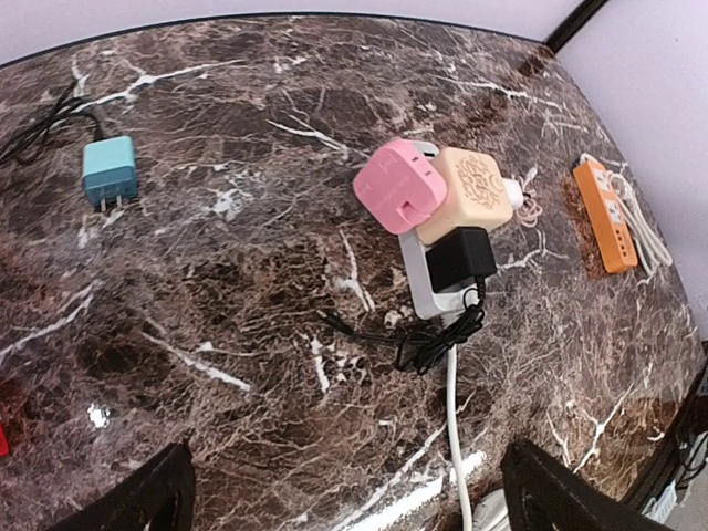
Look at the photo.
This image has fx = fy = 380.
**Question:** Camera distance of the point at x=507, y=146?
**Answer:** Around 43.0cm

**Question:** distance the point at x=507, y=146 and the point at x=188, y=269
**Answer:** Around 39.0cm

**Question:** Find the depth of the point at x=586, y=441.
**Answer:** Around 32.5cm

